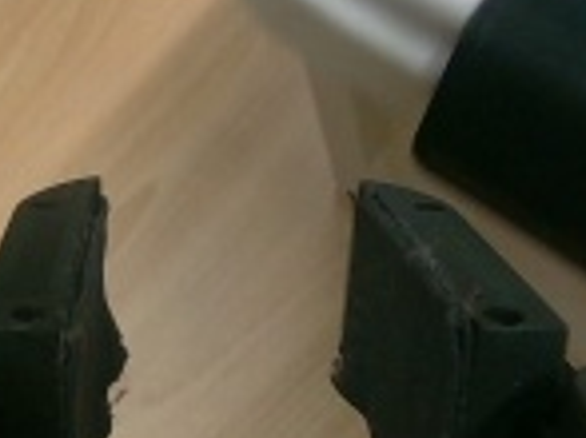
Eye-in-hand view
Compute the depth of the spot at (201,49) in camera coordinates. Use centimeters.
I'd say 31.4 centimeters.

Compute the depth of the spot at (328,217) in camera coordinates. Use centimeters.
I'd say 28.6 centimeters.

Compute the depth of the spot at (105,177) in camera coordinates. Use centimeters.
I'd say 30.0 centimeters.

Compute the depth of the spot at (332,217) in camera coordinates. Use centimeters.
I'd say 28.6 centimeters.

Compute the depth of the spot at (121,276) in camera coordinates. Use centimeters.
I'd say 28.6 centimeters.

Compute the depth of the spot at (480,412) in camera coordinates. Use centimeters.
I'd say 7.8 centimeters.

